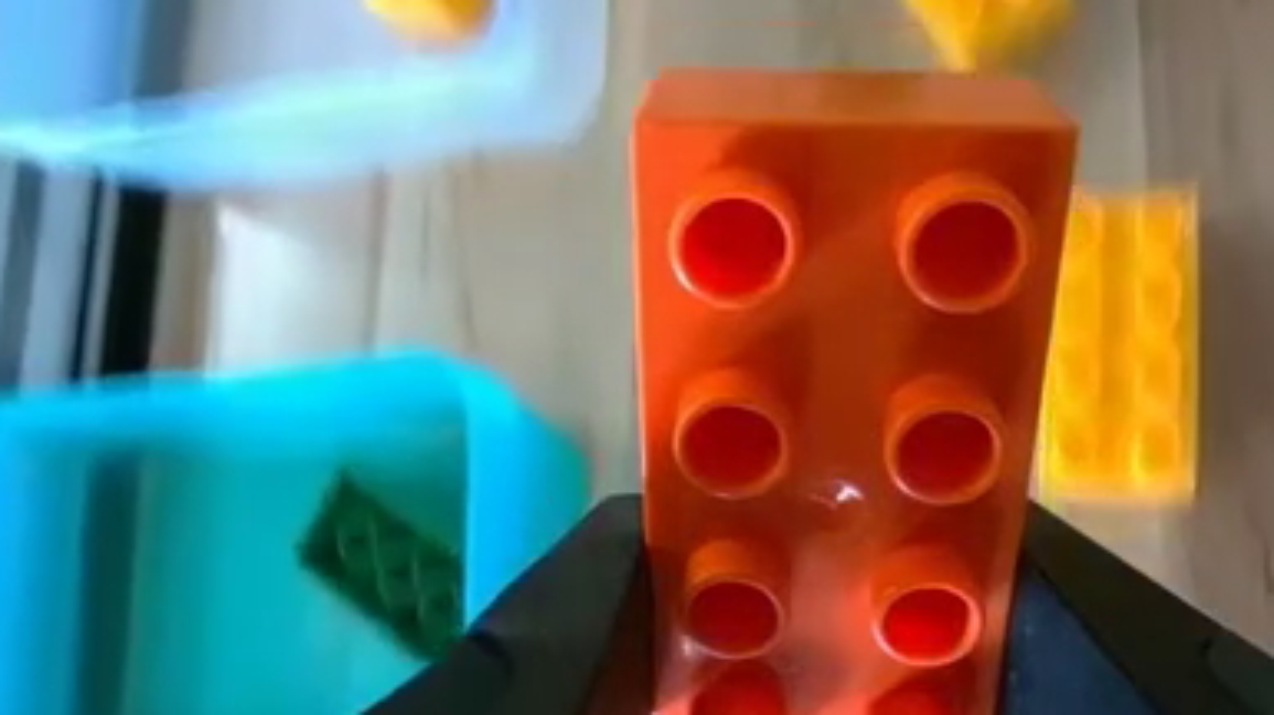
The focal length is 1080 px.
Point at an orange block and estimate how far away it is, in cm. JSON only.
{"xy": [848, 193], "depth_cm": 7.6}
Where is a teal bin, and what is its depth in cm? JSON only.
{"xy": [127, 620], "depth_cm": 34.7}
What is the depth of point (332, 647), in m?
0.319
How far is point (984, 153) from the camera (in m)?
0.074
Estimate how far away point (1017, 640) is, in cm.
8.6
